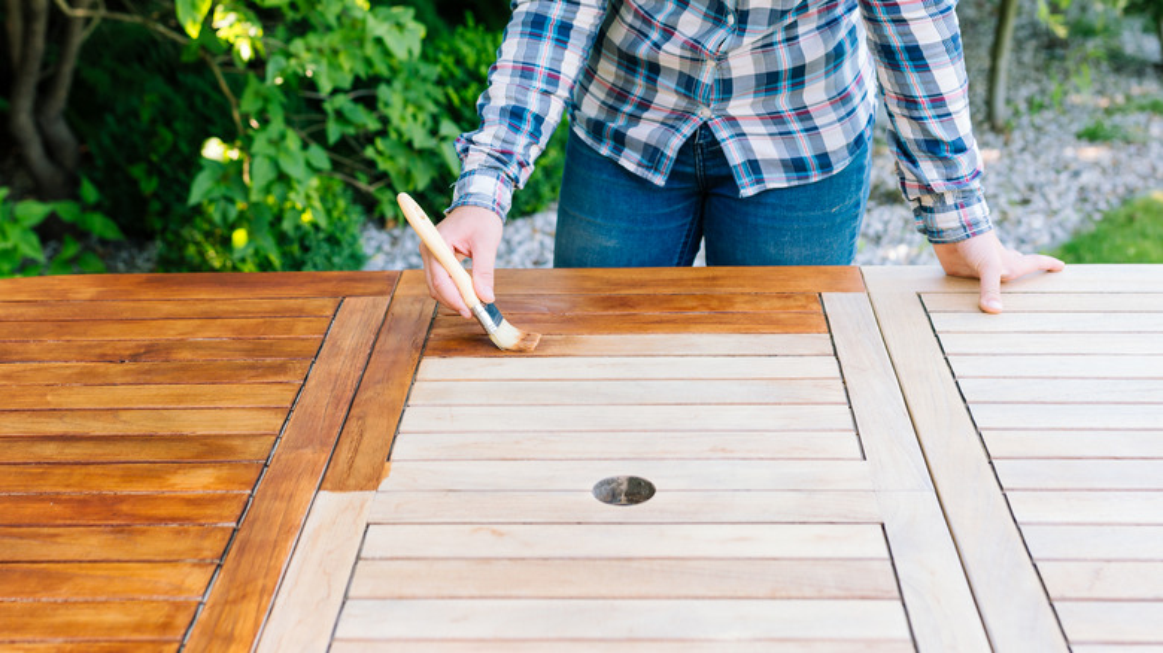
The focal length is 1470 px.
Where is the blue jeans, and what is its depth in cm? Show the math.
Pixel: (703, 212)
Endpoints: (559, 212), (861, 215)
Size in the image = √((861 − 559)² + (215 − 212)²) = 302 px
Actual size ≈ 38.3 cm
Depth = focal length × actual size ÷ size in the image = 1470 × 38.3 ÷ 302 = 186.4 cm
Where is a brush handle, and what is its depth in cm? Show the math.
Pixel: (439, 248)
Endpoints: (400, 194), (477, 304)
Size in the image = √((477 − 400)² + (304 − 194)²) = 134 px
Actual size ≈ 14.0 cm
Depth = focal length × actual size ÷ size in the image = 1470 × 14.0 ÷ 134 = 153.6 cm
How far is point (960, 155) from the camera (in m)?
1.653
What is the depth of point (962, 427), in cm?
142.7
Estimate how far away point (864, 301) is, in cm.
164.1
